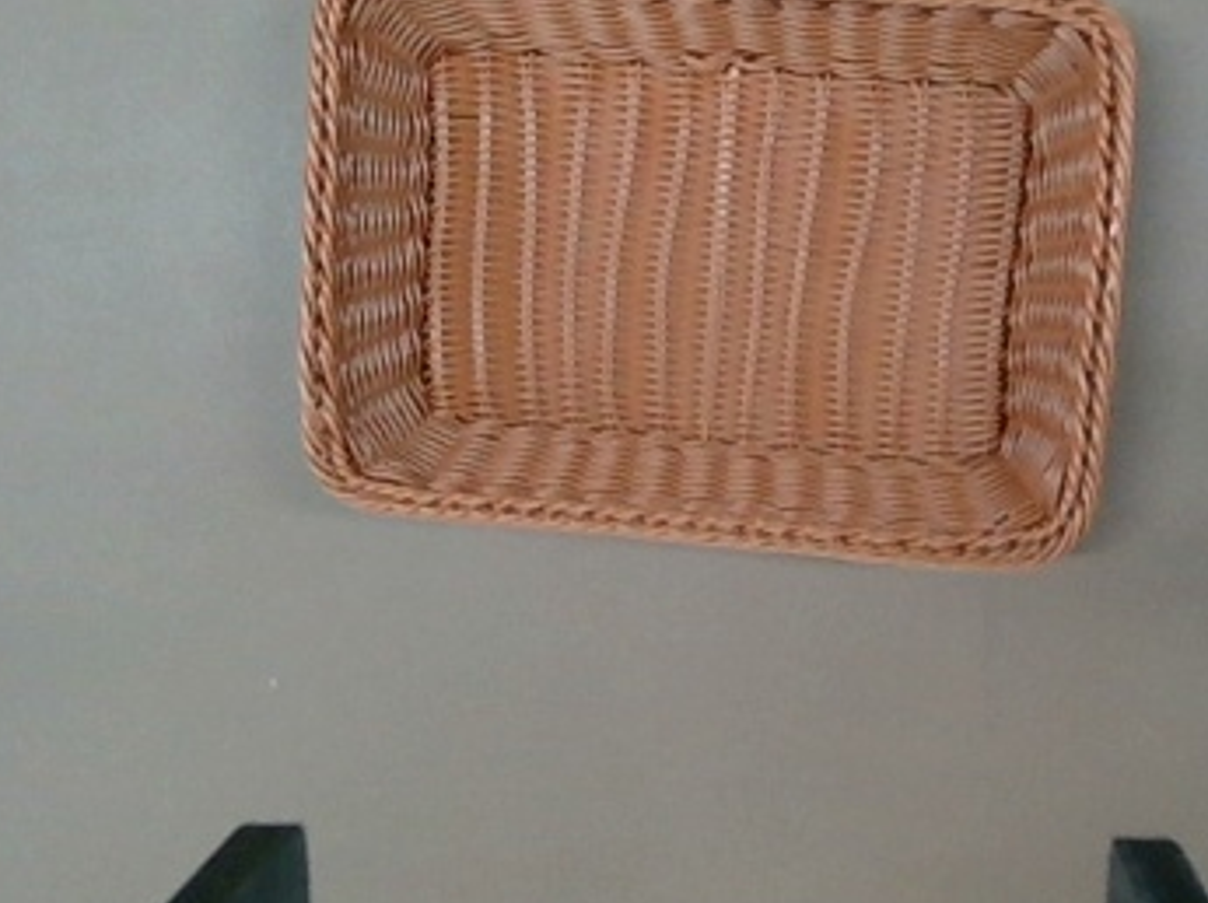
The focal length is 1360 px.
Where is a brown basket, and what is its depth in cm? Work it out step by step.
Position in the image: (712, 246)
Endpoints: (304, 220), (1118, 283)
Apparent size = √((1118 - 304)² + (283 - 220)²) = 816 px
True size ≈ 34.3 cm
Depth = focal length · true size / apparent size = 1360 · 34.3 / 816 = 57.2 cm
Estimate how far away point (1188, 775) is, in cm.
64.7
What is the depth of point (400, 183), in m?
0.61
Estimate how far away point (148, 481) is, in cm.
65.2
